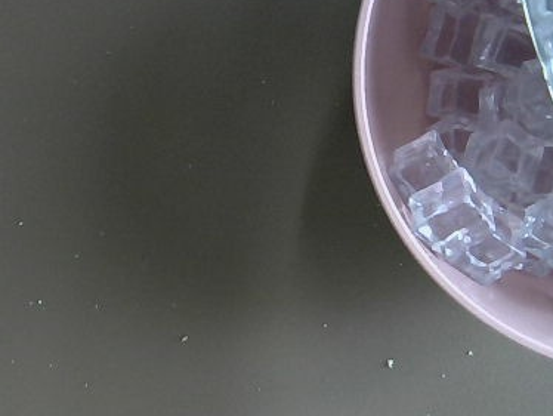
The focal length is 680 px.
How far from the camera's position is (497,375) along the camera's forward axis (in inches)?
13.16

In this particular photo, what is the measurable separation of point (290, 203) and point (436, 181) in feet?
0.269

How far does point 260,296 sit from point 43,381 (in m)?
0.117

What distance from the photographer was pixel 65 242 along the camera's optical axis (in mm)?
331

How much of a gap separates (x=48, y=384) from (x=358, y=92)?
0.713 ft

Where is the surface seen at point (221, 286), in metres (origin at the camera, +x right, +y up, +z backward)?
(-0.027, -0.038, -0.332)

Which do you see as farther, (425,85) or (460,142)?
(425,85)

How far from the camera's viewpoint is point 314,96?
0.328 m

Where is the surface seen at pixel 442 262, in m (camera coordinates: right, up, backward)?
(0.061, -0.020, -0.258)

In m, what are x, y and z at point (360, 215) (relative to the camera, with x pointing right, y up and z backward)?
(0.040, -0.004, -0.331)

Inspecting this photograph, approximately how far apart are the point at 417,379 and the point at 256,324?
8.2 centimetres

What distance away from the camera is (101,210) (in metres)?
0.331

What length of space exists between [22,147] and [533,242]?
0.235 m

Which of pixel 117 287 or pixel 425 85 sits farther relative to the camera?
pixel 117 287

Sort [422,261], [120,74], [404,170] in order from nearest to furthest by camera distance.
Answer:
[422,261] < [404,170] < [120,74]

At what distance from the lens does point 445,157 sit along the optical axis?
279 millimetres

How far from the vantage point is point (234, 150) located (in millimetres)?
329

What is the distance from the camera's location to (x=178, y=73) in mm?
328

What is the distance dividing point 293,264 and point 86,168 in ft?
0.366

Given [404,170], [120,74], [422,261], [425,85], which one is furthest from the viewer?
[120,74]

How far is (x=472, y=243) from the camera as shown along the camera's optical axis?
266mm

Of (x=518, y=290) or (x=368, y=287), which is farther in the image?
(x=368, y=287)

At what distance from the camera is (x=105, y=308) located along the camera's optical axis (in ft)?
1.092
